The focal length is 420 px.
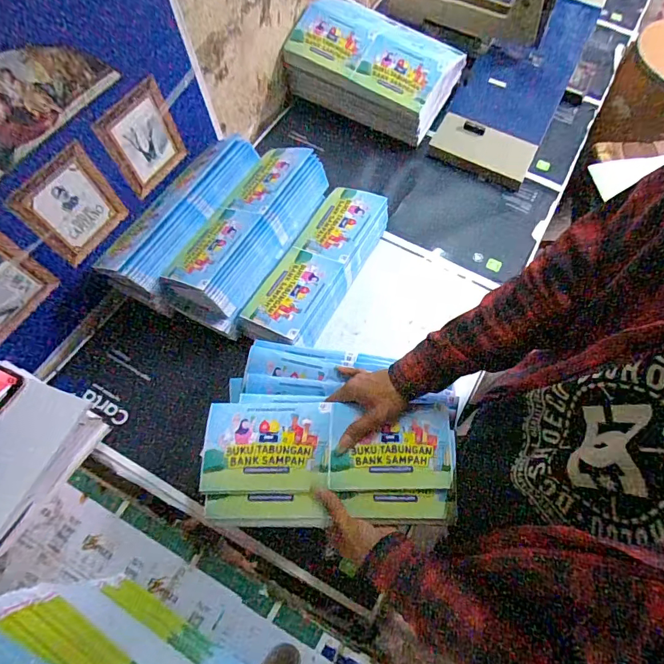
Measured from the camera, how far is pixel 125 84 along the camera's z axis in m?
0.624

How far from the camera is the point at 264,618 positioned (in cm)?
53.7

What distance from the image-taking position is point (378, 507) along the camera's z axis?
51.3cm

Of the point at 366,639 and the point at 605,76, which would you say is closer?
the point at 366,639

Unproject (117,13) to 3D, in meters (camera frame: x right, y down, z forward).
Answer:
(-0.267, -0.404, 0.582)

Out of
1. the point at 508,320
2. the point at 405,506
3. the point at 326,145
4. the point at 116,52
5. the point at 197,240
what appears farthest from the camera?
the point at 326,145

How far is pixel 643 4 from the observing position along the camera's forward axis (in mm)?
1117

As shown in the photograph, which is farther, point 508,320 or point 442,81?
point 442,81

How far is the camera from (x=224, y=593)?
556mm

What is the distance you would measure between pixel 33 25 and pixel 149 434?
0.526m

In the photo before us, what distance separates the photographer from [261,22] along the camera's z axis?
2.620 feet

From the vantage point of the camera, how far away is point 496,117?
3.496 ft

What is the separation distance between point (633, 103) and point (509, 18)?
2.897ft

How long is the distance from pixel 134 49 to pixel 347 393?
55.0 cm

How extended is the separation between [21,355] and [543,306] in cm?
74.2

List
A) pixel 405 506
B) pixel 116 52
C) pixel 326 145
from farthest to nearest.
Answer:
pixel 326 145, pixel 116 52, pixel 405 506

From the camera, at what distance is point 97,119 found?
618 millimetres

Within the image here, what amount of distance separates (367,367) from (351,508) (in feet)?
0.660

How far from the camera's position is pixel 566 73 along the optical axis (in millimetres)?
1026

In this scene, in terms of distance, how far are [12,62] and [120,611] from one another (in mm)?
604

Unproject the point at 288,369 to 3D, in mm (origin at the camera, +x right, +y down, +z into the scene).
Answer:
(-59, 56, 627)

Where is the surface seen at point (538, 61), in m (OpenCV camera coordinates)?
(0.506, -0.655, 0.994)

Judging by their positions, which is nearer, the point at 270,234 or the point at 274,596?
the point at 274,596
